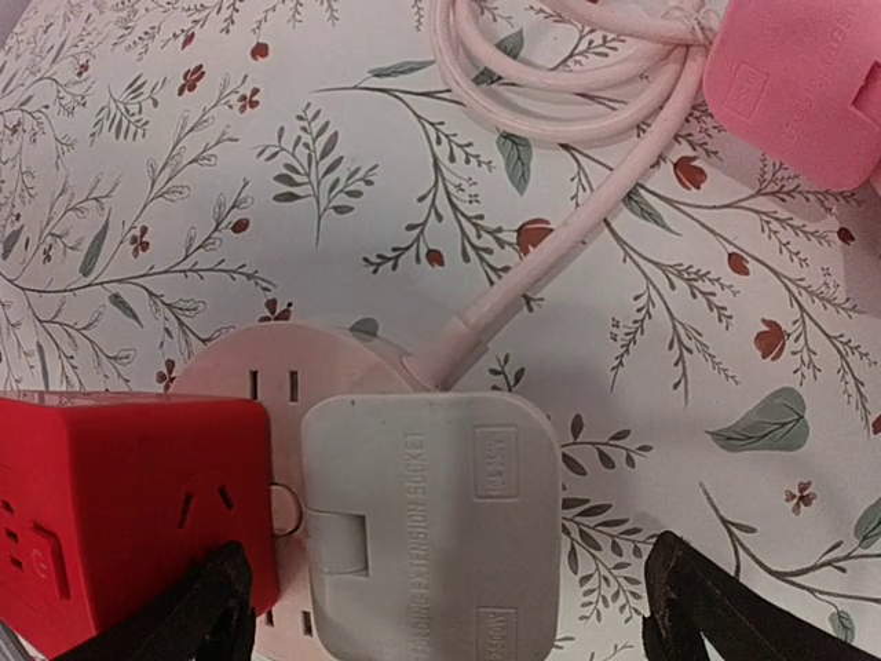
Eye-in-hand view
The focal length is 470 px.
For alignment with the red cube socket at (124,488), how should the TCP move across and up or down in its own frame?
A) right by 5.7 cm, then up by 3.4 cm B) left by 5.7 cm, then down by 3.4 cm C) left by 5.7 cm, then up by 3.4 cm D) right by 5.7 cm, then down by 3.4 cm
C)
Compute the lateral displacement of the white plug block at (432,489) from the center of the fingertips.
Left by 0.3 cm.
